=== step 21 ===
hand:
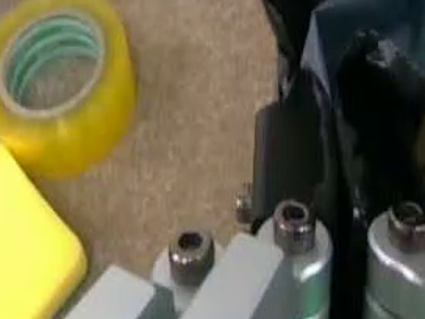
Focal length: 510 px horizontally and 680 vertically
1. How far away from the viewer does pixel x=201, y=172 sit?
17 in
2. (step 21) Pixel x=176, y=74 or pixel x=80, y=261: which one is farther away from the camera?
Pixel x=176, y=74
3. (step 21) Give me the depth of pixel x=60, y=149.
16 in
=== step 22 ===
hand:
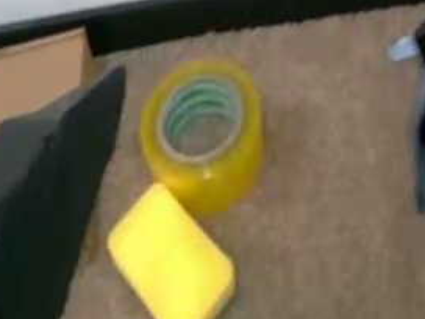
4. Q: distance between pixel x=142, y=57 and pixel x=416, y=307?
15 in
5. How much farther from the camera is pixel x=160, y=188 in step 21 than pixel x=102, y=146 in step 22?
12 in
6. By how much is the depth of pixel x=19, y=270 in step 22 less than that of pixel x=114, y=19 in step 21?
14 in
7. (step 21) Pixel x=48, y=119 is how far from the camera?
16 in
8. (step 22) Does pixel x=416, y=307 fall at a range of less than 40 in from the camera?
Yes
